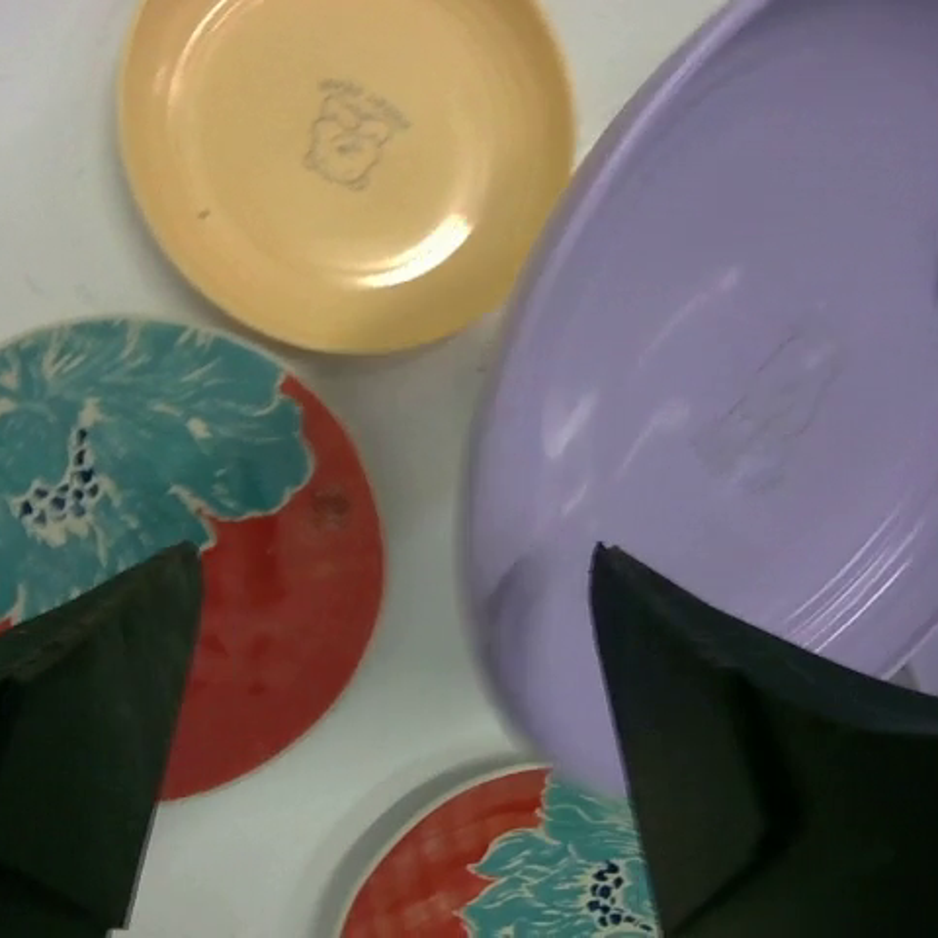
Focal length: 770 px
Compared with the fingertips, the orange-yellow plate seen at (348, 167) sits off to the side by three centimetres left.
